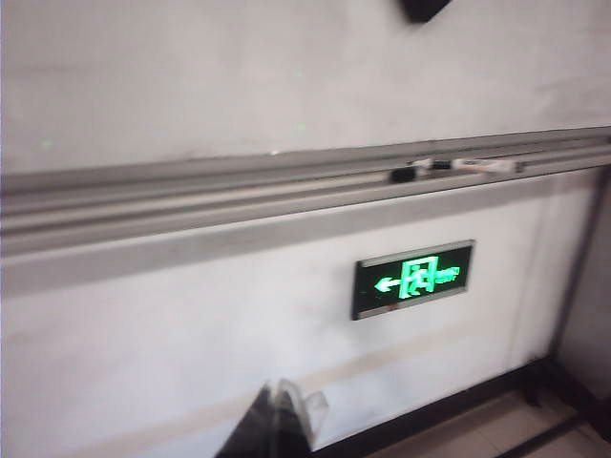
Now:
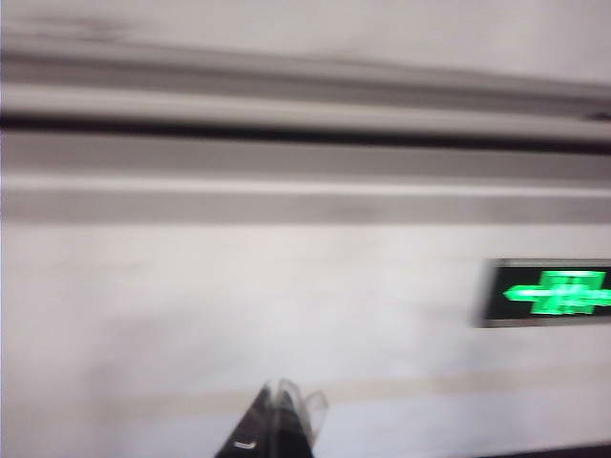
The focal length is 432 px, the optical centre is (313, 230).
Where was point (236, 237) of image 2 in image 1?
[118, 289]
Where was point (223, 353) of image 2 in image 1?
[124, 397]
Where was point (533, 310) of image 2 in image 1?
[395, 296]
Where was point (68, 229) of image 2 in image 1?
out of view
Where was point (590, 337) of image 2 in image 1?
[444, 308]
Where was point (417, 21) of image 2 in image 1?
[241, 123]
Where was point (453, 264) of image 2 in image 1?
[325, 273]
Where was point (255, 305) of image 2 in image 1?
[148, 347]
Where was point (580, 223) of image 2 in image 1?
[420, 220]
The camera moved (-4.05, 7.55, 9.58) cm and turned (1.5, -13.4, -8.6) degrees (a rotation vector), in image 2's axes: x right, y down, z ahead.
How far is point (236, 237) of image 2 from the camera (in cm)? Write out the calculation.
In image 1: (118, 289)
Lens distortion: small
Without the rotation = (118, 289) rotated by (-1.5, 13.4, 8.6) degrees = (222, 275)
Shift in y = 275 − 237 = 38 px
Pixels from centre = 275 − 230 = 45 px
Depth = (focal length × move down − pixels from centre × move ahead) ÷ shift = (432 × 7.55 − 45 × 9.58) ÷ 38 = (3261.6 − 431.1) ÷ 38 = 2830.5 ÷ 38 = 74.5 cm
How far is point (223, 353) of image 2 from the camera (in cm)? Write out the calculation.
In image 1: (124, 397)
Lens distortion: small
Without the rotation = (124, 397) rotated by (-1.5, 13.4, 8.6) degrees = (212, 376)
Shift in y = 376 − 353 = 23 px
Pixels from centre = 376 − 230 = 146 px
Depth = (focal length × move down − pixels from centre × move ahead) ÷ shift = (432 × 7.55 − 146 × 9.58) ÷ 23 = (3261.6 − 1398.68) ÷ 23 = 1862.92 ÷ 23 = 81.0 cm
